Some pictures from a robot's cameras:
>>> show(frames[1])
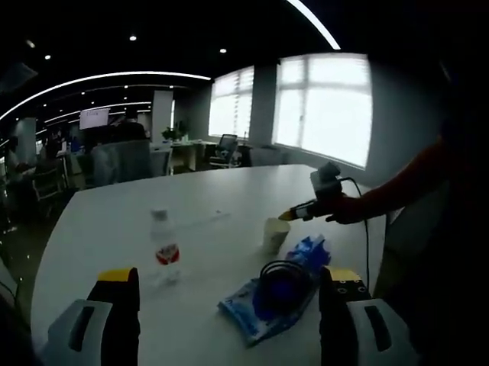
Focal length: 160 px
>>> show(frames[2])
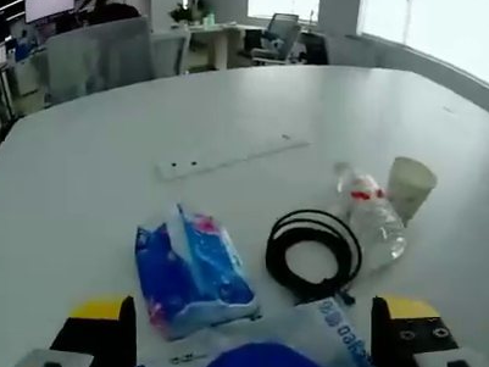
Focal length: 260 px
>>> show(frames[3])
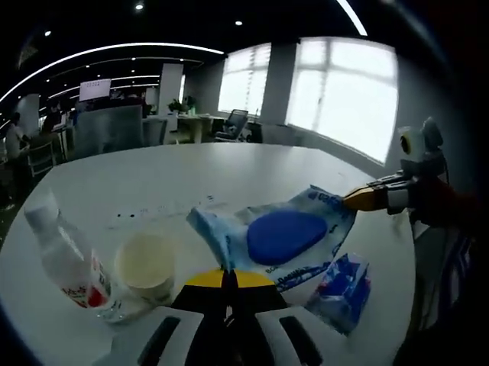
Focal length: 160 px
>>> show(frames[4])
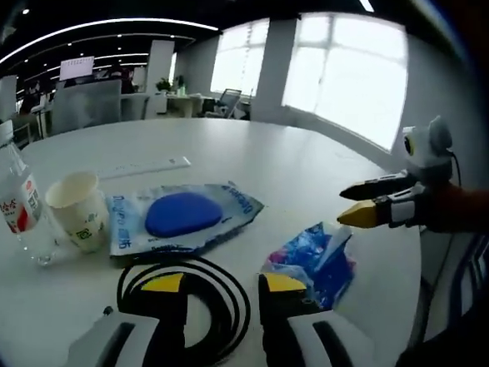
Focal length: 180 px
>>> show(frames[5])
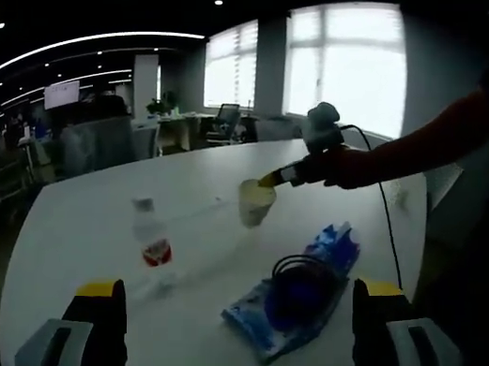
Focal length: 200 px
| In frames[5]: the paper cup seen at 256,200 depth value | 14.1 inches. |
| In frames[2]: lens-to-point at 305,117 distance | 21.8 inches. |
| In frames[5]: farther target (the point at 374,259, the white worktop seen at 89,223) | The white worktop seen at 89,223. |
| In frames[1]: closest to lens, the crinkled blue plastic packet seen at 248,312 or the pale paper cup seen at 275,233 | The crinkled blue plastic packet. |
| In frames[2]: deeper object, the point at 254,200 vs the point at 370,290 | The point at 254,200. |
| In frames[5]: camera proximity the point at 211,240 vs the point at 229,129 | The point at 211,240. |
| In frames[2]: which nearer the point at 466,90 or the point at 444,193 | The point at 444,193. |
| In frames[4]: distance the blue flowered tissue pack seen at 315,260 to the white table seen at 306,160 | 16.4 inches. |
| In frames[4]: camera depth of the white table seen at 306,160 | 21.1 inches. |
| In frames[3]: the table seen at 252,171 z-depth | 22.0 inches. |
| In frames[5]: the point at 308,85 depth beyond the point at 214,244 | 80.8 inches. |
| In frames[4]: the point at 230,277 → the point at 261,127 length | 29.4 inches. |
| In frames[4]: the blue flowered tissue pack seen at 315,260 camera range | 6.7 inches. |
